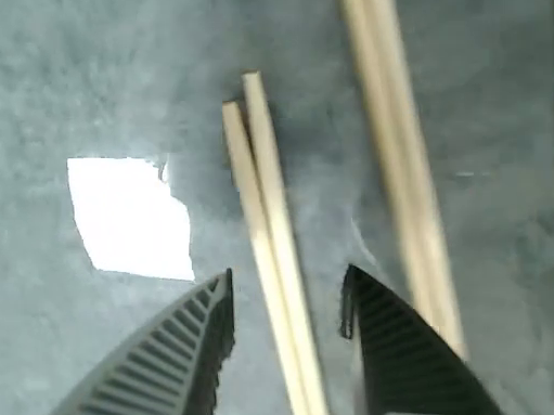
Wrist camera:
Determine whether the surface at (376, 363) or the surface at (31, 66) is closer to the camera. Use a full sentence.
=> Looking at the surface at (376, 363) and the surface at (31, 66), the camera sits closer to the surface at (376, 363).
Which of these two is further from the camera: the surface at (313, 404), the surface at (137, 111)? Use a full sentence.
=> For the surface at (313, 404) versus the surface at (137, 111), the deeper object is the surface at (313, 404).
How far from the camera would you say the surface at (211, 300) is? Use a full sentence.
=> Relative to the camera, the surface at (211, 300) sits at a depth of 11.2 cm.
